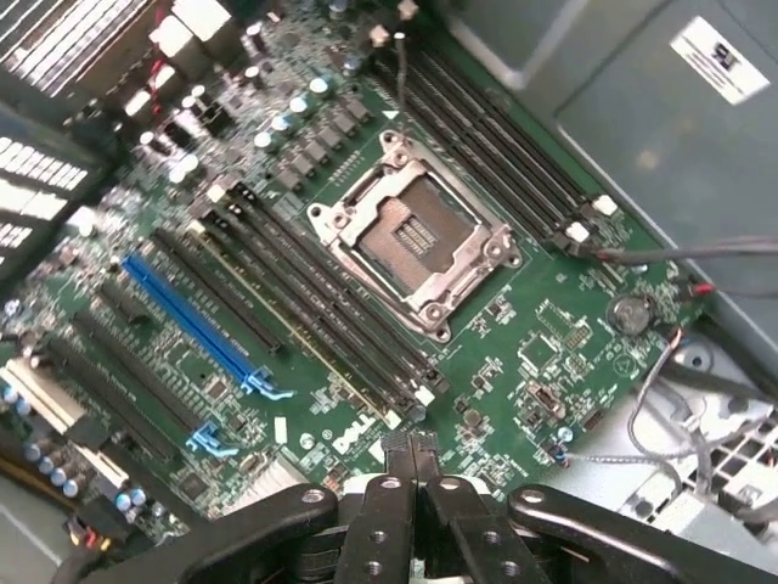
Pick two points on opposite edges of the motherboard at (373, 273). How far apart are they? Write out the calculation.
Actual size ≈ 30.3 cm
Edges: (130, 521), (529, 115)
Apparent size = √((529 - 130)² + (521 - 115)²) = 569 px
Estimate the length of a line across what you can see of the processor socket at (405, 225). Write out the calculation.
Actual size ≈ 8.3 cm
Edges: (358, 180), (472, 289)
Apparent size = √((472 - 358)² + (289 - 180)²) = 158 px
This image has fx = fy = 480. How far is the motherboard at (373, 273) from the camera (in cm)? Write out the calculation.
Depth = focal length · actual size / apparent size = 480 · 30.3 / 569 = 25.6 cm
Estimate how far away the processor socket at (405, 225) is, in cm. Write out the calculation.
Depth = focal length · actual size / apparent size = 480 · 8.3 / 158 = 25.2 cm
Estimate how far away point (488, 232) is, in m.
0.253
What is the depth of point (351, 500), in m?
0.105
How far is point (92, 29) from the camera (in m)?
0.206
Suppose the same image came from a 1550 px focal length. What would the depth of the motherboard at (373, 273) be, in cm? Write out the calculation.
Depth = focal length · actual size / apparent size = 1550 · 30.3 / 569 = 82.5 cm
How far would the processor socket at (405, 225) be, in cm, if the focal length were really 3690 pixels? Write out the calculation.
Depth = focal length · actual size / apparent size = 3690 · 8.3 / 158 = 193.8 cm
